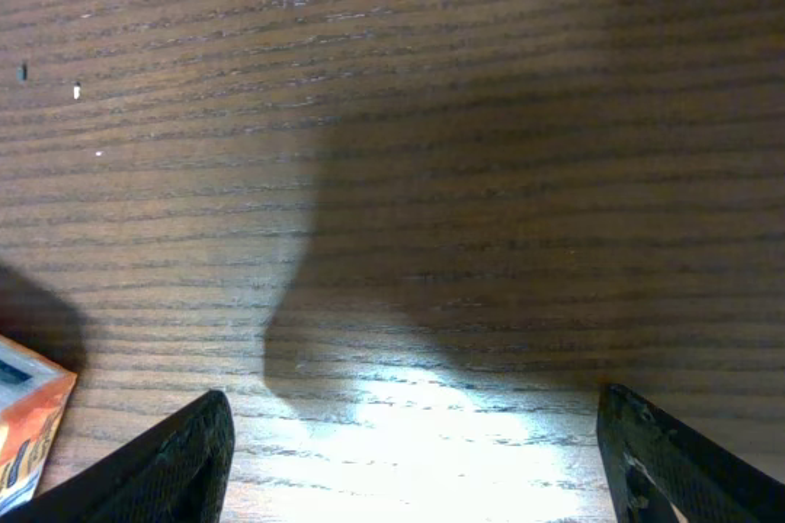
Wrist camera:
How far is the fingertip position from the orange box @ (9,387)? about 87 millimeters
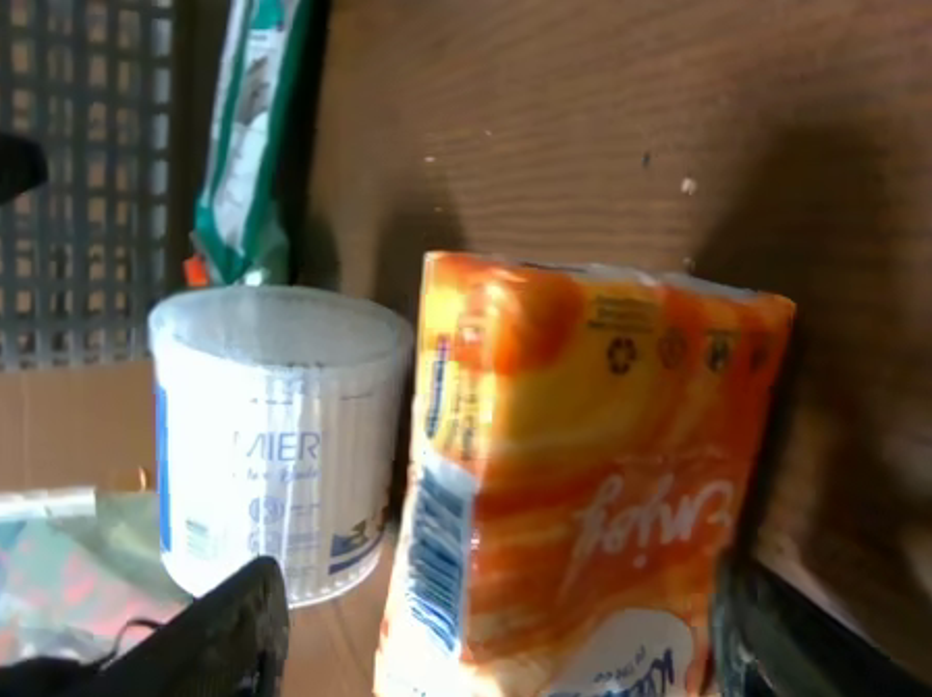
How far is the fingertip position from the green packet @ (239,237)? about 291 millimeters
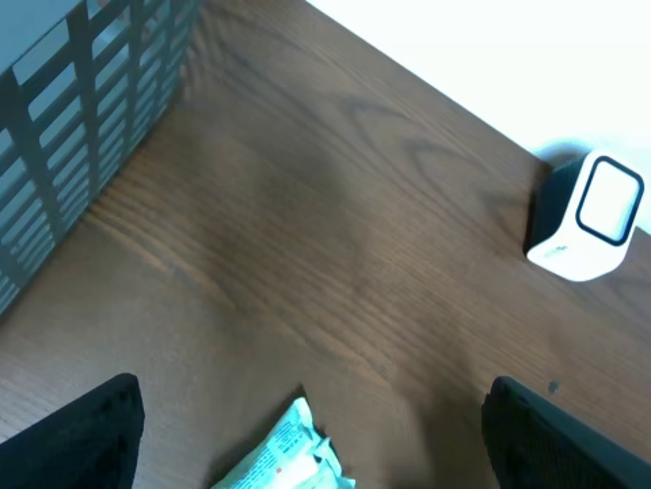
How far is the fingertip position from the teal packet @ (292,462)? about 268 millimeters
